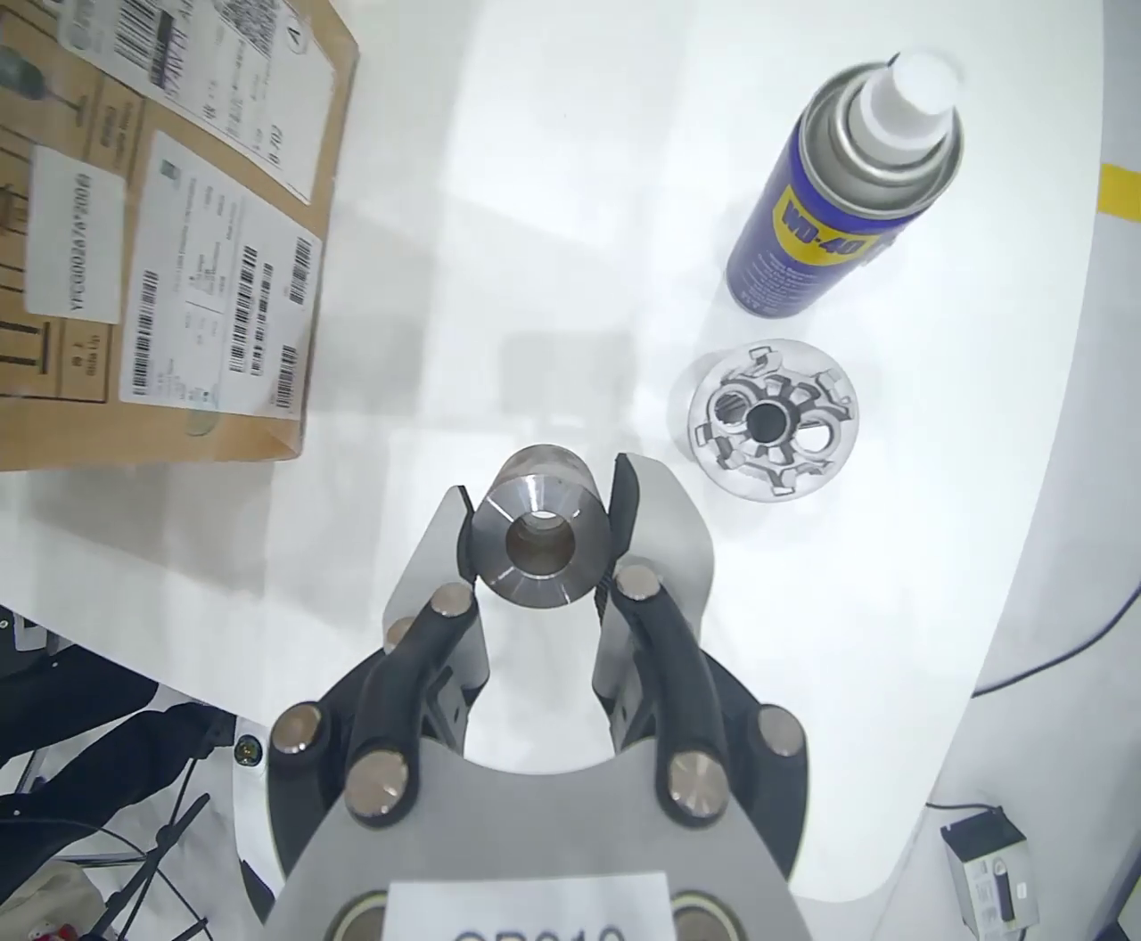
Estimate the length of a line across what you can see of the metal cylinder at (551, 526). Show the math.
Actual size ≈ 3.2 cm
Opposite edges: (471, 526), (608, 526)
Size in the image = 608 - 471 = 137 px
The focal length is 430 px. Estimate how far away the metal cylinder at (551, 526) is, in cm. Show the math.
Depth = focal length × actual size / size in the image = 430 × 3.2 / 137 = 10.0 cm
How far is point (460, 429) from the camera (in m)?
0.23
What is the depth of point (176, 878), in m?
1.12
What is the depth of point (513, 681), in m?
0.24
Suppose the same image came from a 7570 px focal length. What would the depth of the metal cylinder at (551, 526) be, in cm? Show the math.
Depth = focal length × actual size / size in the image = 7570 × 3.2 / 137 = 176.8 cm
